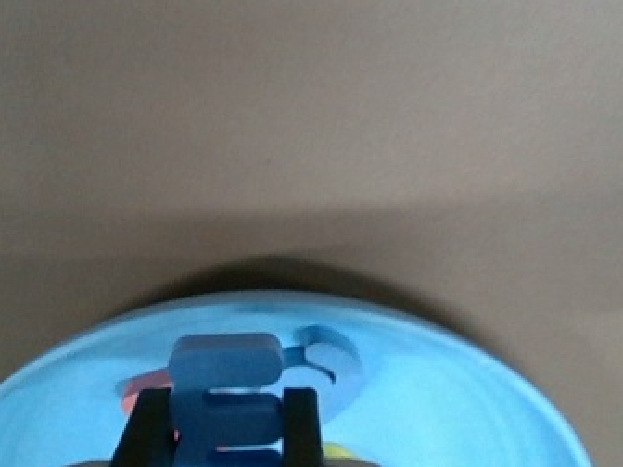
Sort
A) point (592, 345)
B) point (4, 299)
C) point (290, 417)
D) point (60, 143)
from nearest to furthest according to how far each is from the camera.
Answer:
point (290, 417)
point (60, 143)
point (4, 299)
point (592, 345)

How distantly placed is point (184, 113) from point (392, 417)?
11.0 centimetres

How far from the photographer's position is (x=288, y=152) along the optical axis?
0.18 metres

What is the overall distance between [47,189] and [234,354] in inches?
2.73

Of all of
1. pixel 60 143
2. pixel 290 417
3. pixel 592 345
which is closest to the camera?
pixel 290 417

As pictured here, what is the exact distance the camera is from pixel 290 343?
0.20 metres

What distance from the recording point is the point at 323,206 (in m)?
0.19

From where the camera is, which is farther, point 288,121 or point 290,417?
point 288,121

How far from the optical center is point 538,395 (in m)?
0.19

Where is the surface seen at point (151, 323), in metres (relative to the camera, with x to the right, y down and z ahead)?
(-0.038, 0.021, 0.172)

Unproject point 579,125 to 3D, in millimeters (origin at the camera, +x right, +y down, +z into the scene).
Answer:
(66, -27, 180)

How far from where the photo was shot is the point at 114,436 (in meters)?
0.22

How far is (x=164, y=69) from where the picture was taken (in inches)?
6.52

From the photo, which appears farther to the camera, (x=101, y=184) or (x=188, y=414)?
(x=101, y=184)

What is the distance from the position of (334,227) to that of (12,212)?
8.4cm

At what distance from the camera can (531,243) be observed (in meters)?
0.20

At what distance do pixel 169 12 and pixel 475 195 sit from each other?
0.09 metres

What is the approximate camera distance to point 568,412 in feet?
0.75

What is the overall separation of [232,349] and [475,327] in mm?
86

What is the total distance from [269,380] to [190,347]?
0.059ft

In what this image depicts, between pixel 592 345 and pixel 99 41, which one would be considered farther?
pixel 592 345

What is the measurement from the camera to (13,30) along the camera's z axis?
159mm

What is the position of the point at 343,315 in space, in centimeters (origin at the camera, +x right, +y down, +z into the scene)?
(0.8, 1.9, 17.6)
